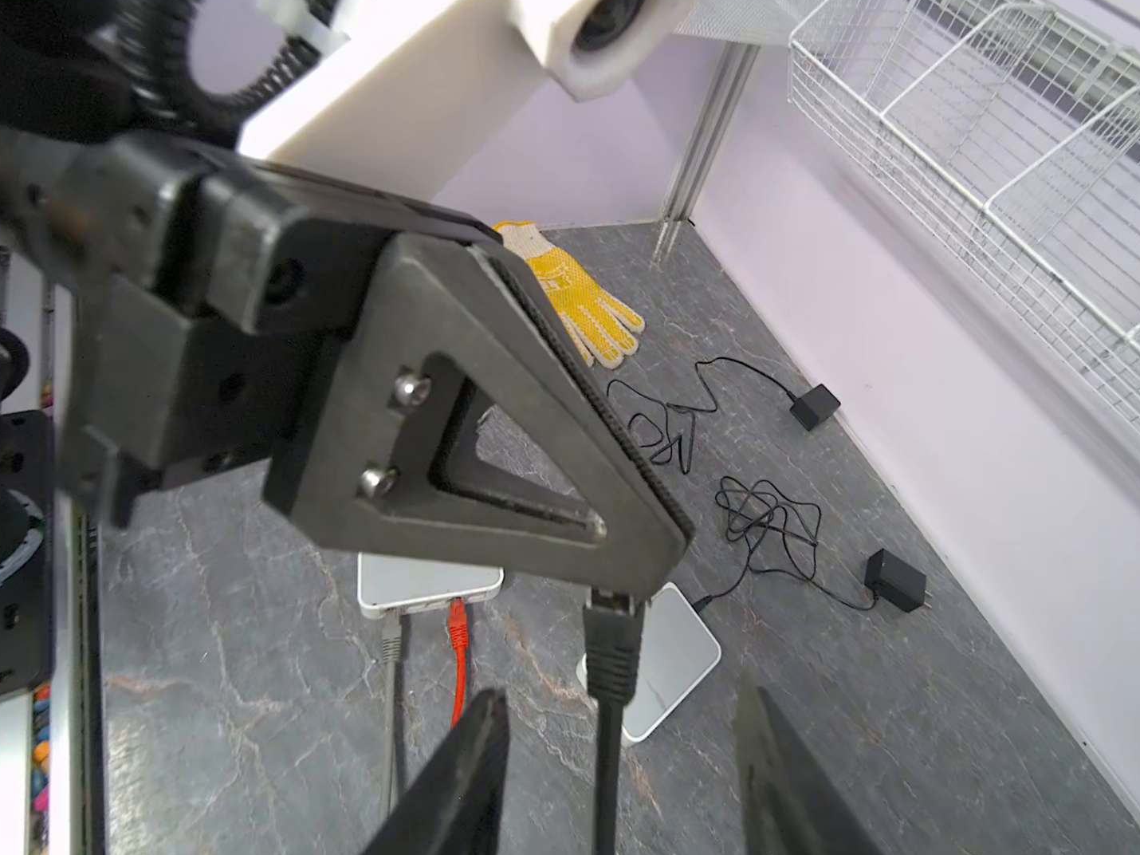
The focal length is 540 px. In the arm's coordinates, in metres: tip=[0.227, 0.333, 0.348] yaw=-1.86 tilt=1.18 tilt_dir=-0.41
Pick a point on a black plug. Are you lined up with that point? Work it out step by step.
Black plug: pixel (611, 630)
Going straight down, the gripper lands at: (470, 842)
Gap right in the picture ≈ 0.004 m
Gap up in the picture ≈ 0.020 m
Picture right, in the arm's axes = (cos(yaw), sin(yaw)) = (cos(-1.86), sin(-1.86)) = (-0.285, -0.958)
Picture up, in the arm's axes = (-sin(yaw), cos(yaw)) = (0.958, -0.285)
Move = gap right × picture right + gap up × picture up = 0.004 × (-0.285, -0.958) + 0.020 × (0.958, -0.285) = (0.018, -0.010) m
Target = tip + move = (0.227, 0.333) + (0.018, -0.010) = (0.245, 0.323) m
Distance to move = √(0.018² + (-0.010)²) = 0.021 m
Lined up (within 0.02 m)? 0.021 ≥ 0.02, so no
